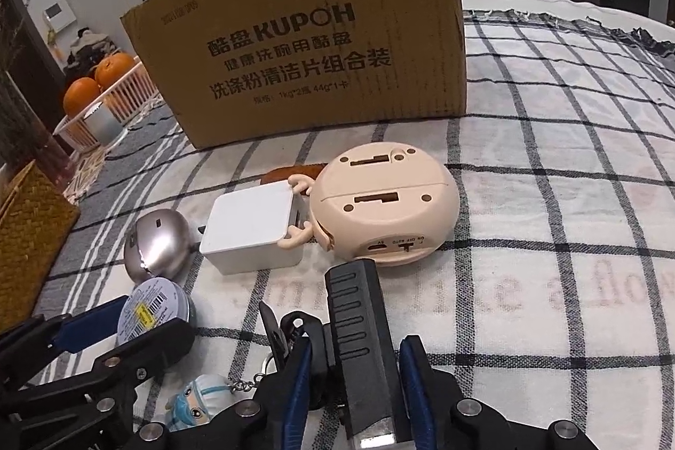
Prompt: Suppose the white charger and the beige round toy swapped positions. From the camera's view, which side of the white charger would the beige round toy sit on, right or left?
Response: left

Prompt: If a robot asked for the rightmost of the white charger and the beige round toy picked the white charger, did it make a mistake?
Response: yes

